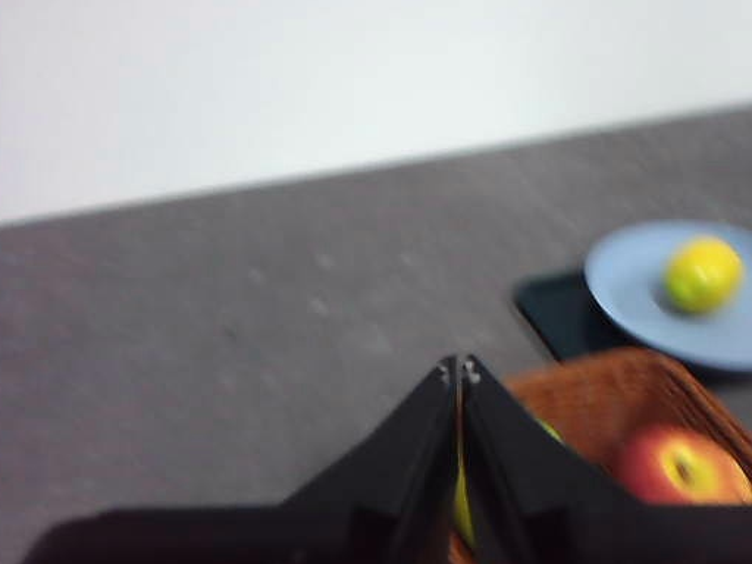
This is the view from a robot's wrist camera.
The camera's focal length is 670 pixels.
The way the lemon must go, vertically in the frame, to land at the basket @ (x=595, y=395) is down.
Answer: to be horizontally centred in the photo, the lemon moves left.
